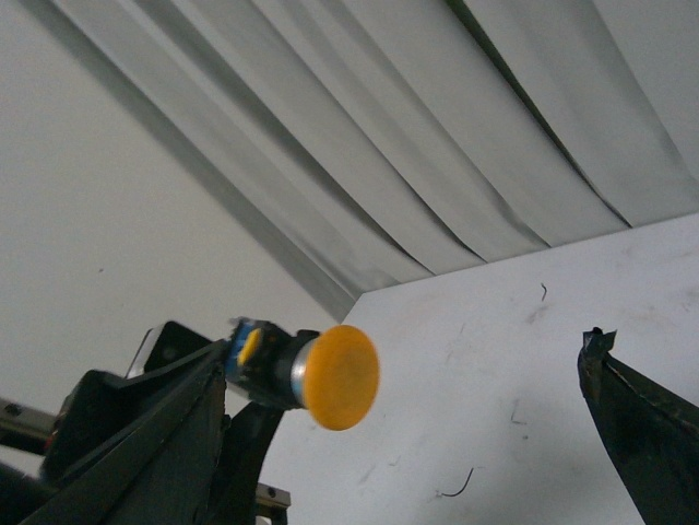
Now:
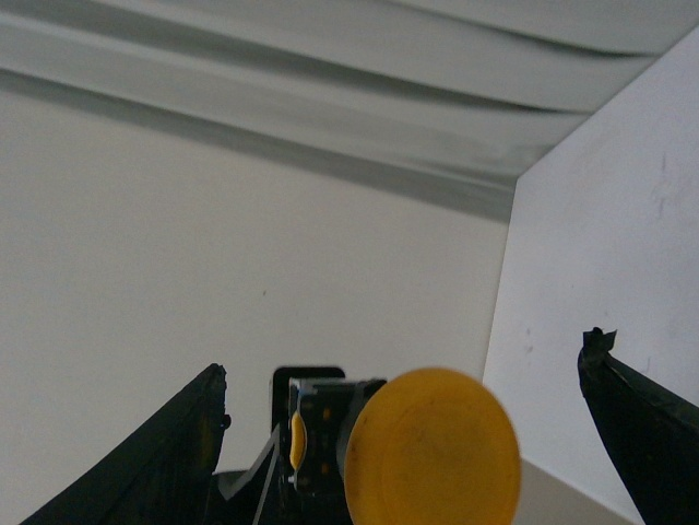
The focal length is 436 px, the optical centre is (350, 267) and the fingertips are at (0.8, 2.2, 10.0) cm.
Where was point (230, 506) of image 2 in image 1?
[114, 394]
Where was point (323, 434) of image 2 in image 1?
[266, 349]
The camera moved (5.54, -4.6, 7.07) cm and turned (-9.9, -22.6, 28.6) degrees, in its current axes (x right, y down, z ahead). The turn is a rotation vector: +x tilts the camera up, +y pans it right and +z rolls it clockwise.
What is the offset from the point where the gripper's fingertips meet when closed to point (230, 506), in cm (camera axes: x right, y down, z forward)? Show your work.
Same point in image 1: (114, 394)
Lens distortion: small
Corrected for the turn = (114, 394) rotated by (9.9, 22.6, -28.6) degrees = (363, 354)
Parallax in y = 354 - 506 = -152 px
Pixels from centre = 354 - 267 = 87 px
Depth = (focal length * move down - pixels from centre * move ahead) / parallax = (436 * (-4.6) - 87 * 7.07) / (-152) = (-2005.6 - 615.09) / (-152) = -2620.69 / (-152) = 17.2 cm
Right of the camera = (x - centre x) * depth / focal length = (230 - 350) * 17.2 / 436 = -4.7 cm
Down from the camera = (y - centre y) * depth / focal length = (506 - 267) * 17.2 / 436 = 9.4 cm
From the fingertips = (right, down, depth) - fingertips = (-4.7, 9.4, 17.2) - (0.8, 2.2, 10.0) = (-5.5, 7.2, 7.2) cm
Would the fingertips close on that exact spot? no
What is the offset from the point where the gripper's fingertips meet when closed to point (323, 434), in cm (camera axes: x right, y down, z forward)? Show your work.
Same point in image 1: (266, 349)
Lens distortion: small
Corrected for the turn = (266, 349) rotated by (9.9, 22.6, -28.6) degrees = (465, 263)
Parallax in y = 263 - 434 = -171 px
Pixels from centre = 263 - 267 = -4 px
Depth = (focal length * move down - pixels from centre * move ahead) / parallax = (436 * (-4.6) - (-4) * 7.07) / (-171) = (-2005.6 - (-28.28)) / (-171) = -1977.32 / (-171) = 11.6 cm
Right of the camera = (x - centre x) * depth / focal length = (323 - 350) * 11.6 / 436 = -0.7 cm
Down from the camera = (y - centre y) * depth / focal length = (434 - 267) * 11.6 / 436 = 4.4 cm
From the fingertips = (right, down, depth) - fingertips = (-0.7, 4.4, 11.6) - (0.8, 2.2, 10.0) = (-1.5, 2.2, 1.6) cm
Would the fingertips close on that exact spot? no
